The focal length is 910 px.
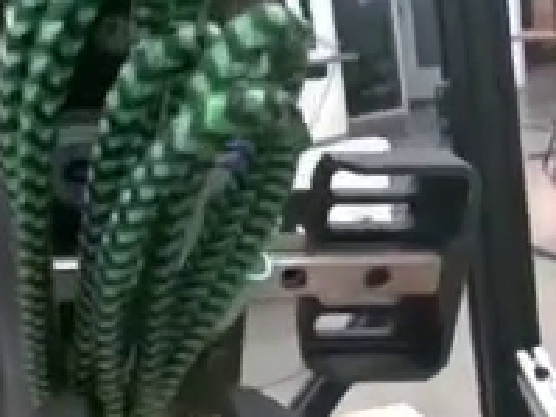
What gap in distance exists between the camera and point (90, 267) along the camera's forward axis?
0.100 meters

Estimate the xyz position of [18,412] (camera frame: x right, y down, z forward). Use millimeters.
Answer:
(-53, 42, 179)

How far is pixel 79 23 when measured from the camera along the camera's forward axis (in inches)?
3.59

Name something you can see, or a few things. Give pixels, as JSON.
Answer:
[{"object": "green braided cable", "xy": [138, 158]}]

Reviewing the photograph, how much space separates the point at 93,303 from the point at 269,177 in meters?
0.025

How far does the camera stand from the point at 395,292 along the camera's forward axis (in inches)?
8.94

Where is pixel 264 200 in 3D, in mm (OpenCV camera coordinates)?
(-2, -1, 100)

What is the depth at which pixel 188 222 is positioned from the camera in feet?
0.322

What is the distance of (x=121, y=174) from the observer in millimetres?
95

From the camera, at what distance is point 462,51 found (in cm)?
61.7

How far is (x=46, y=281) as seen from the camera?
101 mm

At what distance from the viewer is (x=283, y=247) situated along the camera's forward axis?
0.727ft

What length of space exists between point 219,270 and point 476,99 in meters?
0.540
